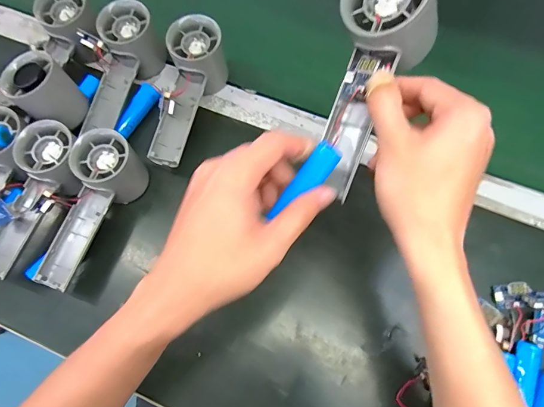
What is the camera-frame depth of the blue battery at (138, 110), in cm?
39.0
